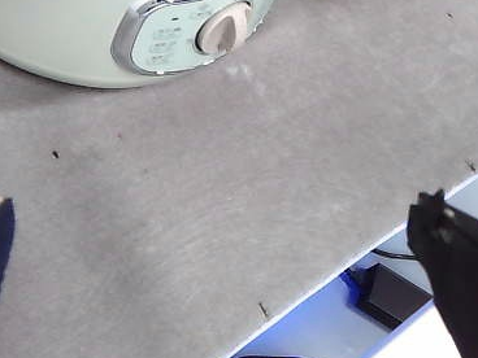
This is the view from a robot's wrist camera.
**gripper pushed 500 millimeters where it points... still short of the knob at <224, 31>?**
No.

